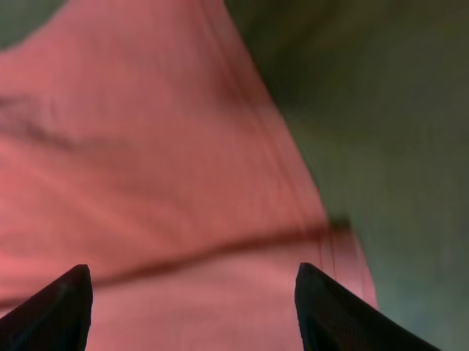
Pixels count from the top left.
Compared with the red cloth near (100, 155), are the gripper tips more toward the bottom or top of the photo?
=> bottom
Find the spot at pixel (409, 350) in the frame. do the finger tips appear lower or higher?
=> higher
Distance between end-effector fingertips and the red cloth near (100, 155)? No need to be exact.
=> 0.15 meters
